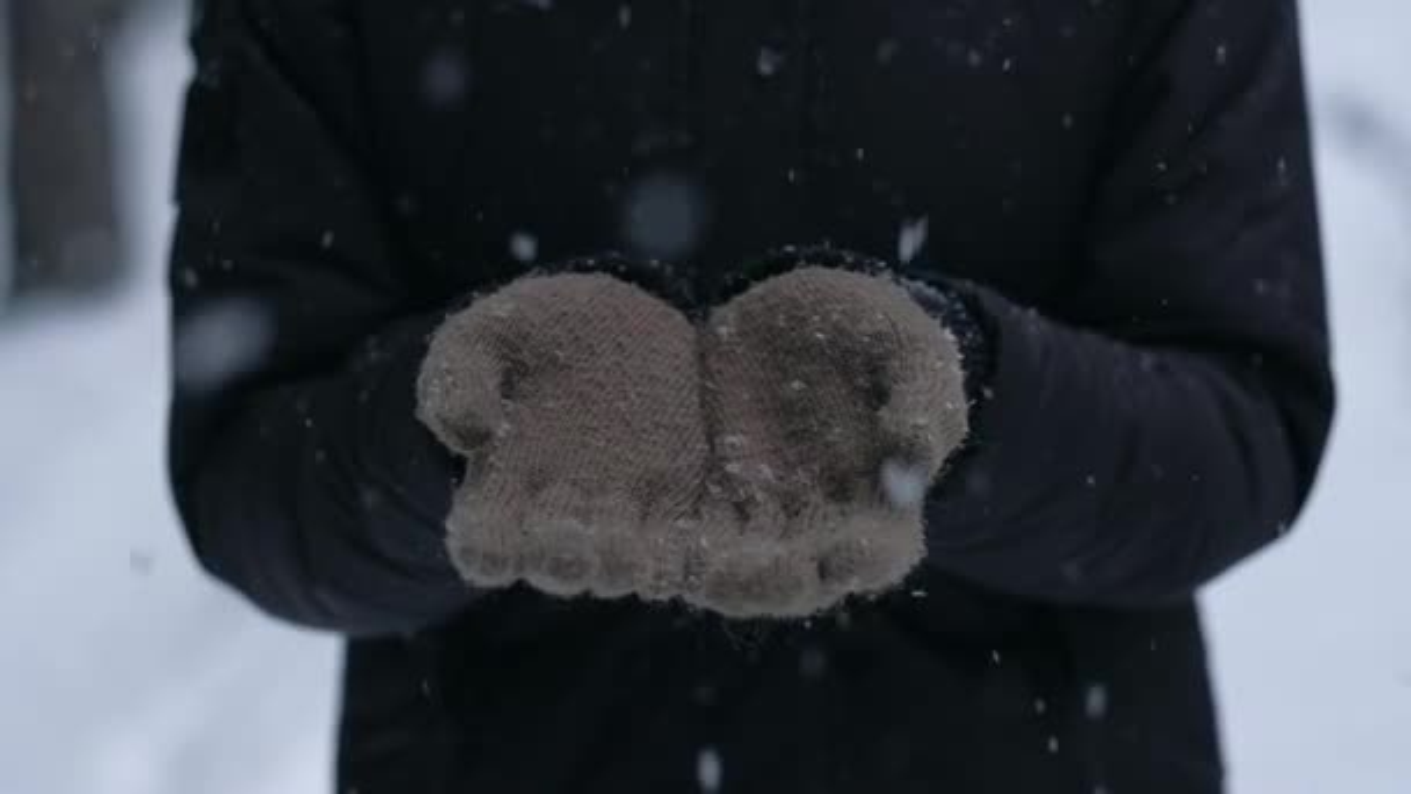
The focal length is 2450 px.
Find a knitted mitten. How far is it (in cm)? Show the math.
Position in the image: (820, 439)
Endpoints: (783, 611), (857, 277)
Apparent size = √((857 - 783)² + (611 - 277)²) = 342 px
True size ≈ 12.6 cm
Distance = focal length · true size / apparent size = 2450 · 12.6 / 342 = 90.3 cm
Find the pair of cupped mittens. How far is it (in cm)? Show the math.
Position in the image: (692, 437)
Endpoints: (442, 437), (961, 437)
Apparent size = 961 - 442 = 519 px
True size ≈ 19.3 cm
Distance = focal length · true size / apparent size = 2450 · 19.3 / 519 = 91.1 cm
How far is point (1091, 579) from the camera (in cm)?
112.5
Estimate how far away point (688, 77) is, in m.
1.154
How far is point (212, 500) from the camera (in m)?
1.182
